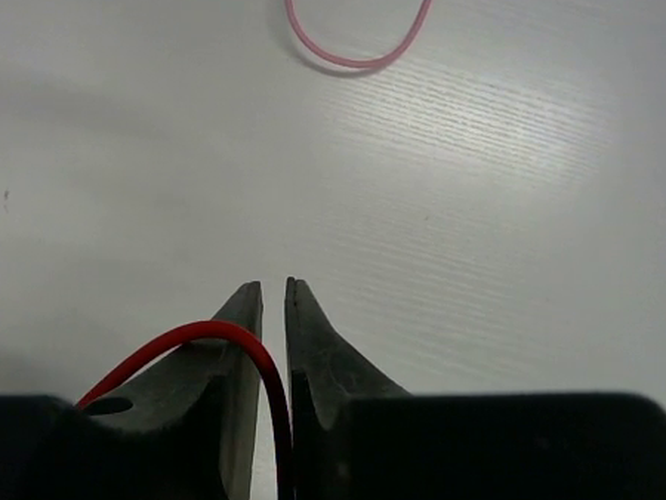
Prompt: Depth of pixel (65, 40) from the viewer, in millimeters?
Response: 331 millimeters.

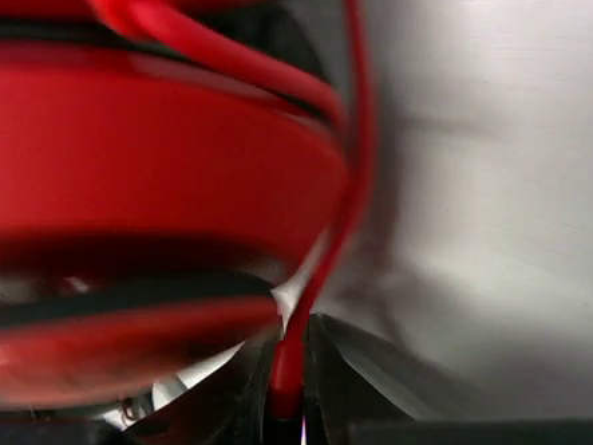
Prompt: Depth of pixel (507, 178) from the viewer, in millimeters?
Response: 81 millimeters.

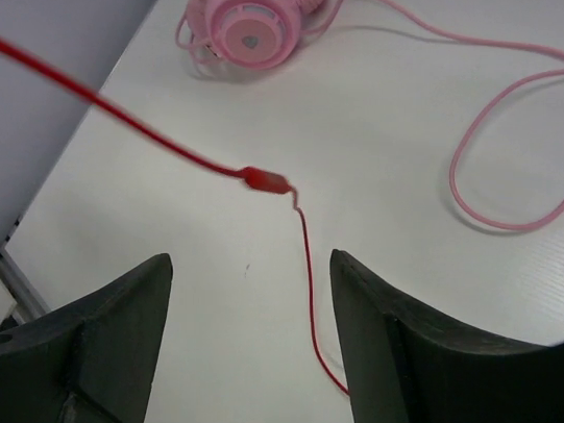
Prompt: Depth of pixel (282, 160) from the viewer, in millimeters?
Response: 427 millimeters.

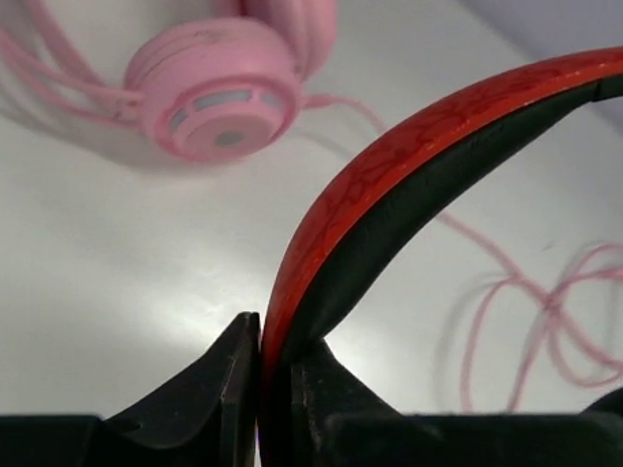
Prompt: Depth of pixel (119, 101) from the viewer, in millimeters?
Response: 305 millimeters.

